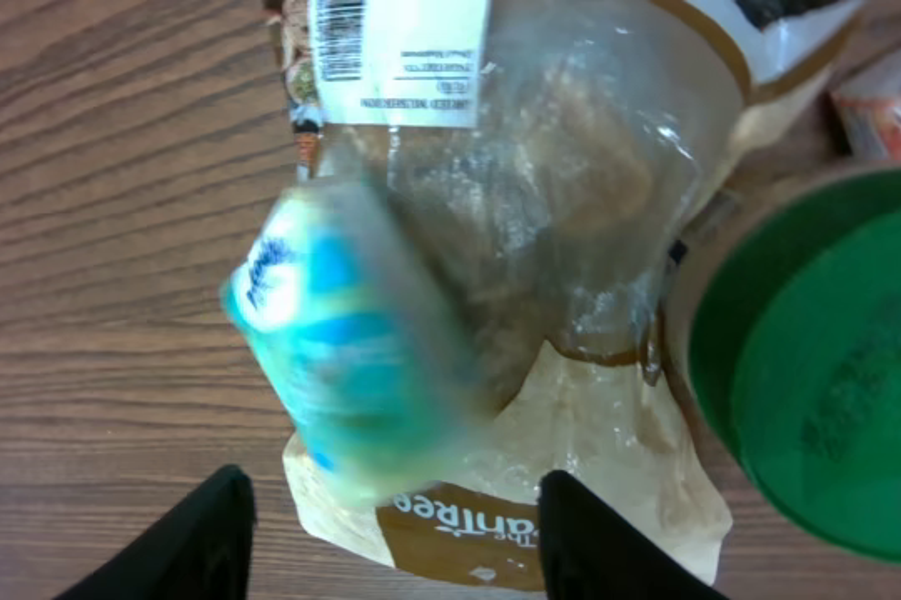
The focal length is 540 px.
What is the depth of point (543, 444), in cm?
14.8
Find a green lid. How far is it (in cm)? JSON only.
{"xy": [823, 309], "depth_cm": 8.5}
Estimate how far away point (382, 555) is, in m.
0.203
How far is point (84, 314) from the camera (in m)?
0.212
